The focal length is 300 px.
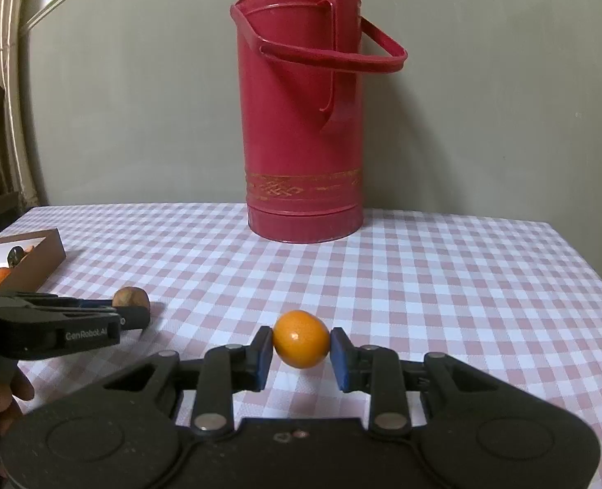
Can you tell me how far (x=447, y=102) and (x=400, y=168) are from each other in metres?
0.129

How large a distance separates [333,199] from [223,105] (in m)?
0.267

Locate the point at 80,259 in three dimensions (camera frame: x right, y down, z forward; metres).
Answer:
(-0.304, 0.016, 0.342)

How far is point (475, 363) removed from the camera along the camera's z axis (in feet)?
0.599

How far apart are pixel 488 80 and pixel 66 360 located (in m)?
0.605

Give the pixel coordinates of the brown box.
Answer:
[34, 258]

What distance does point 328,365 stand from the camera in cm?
19.6

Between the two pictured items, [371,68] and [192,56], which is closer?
[371,68]

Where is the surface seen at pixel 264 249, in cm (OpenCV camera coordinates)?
(-4.2, 0.5, 34.7)

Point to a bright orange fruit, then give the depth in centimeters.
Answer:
[302,338], 13.0 centimeters

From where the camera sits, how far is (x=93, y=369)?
0.183m

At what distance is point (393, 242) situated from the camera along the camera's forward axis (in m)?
0.349

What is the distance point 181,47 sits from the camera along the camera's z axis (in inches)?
16.41

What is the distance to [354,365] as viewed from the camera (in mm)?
96

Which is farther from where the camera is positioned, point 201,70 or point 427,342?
point 201,70

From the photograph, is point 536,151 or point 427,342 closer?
point 427,342

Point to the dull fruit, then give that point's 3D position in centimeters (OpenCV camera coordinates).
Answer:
[130,298], at (-14.1, 4.3, 22.3)

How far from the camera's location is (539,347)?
0.183 m

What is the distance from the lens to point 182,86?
45.0 centimetres

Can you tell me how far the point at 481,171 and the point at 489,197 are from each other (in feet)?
0.150
